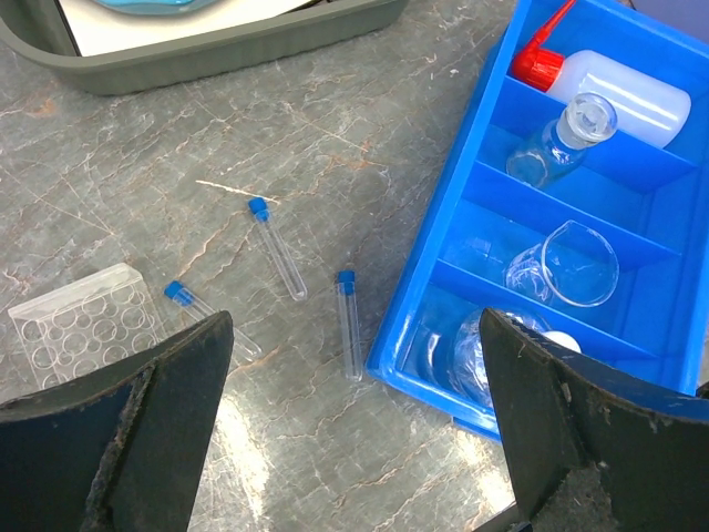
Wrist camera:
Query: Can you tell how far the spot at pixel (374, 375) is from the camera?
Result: It's about 32 cm away.
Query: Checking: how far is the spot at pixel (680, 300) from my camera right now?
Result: I'd say 30 cm.
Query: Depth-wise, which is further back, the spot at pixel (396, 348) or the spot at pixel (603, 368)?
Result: The spot at pixel (396, 348), it's more distant.
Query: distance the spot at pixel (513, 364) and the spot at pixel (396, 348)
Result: I get 14 cm.
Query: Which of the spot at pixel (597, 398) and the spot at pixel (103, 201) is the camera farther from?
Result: The spot at pixel (103, 201), it's more distant.
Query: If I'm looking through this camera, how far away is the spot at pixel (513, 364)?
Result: Somewhere near 12 cm.
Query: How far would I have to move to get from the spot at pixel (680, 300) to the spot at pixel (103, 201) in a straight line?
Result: That's roughly 43 cm.
